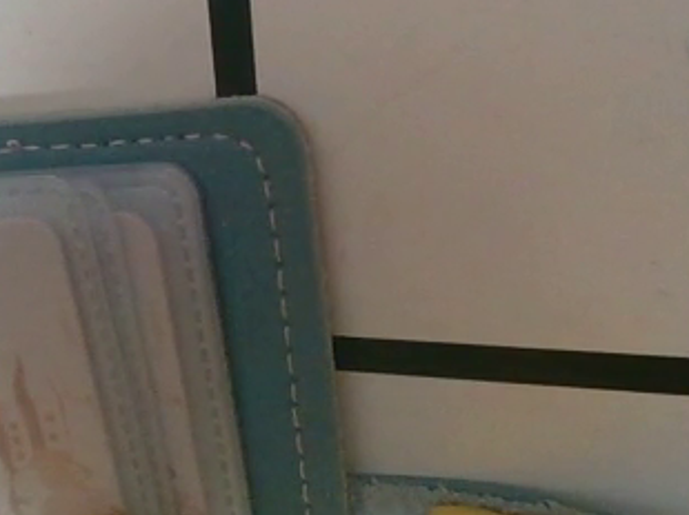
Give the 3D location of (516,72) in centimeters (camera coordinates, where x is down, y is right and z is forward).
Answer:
(-1.6, 1.4, 7.5)

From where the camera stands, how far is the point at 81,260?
0.08 m

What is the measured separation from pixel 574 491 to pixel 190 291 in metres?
0.04

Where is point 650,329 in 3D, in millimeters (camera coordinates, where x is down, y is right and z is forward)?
(6, 27, 82)

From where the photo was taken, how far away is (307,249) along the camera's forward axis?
8.3 centimetres

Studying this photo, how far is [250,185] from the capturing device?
8.1 centimetres

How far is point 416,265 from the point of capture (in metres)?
0.08

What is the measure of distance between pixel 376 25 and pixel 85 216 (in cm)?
3.3

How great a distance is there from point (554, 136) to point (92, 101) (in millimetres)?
43

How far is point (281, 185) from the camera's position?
0.265 ft

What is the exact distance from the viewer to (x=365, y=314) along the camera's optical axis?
8.7 centimetres

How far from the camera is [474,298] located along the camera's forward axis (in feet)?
0.28

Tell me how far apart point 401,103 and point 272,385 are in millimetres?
31

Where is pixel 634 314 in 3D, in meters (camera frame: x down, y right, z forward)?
(0.005, 0.026, 0.082)

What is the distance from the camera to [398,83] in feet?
0.25

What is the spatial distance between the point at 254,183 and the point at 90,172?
0.053 feet

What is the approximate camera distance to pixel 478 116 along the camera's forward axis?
0.08 m
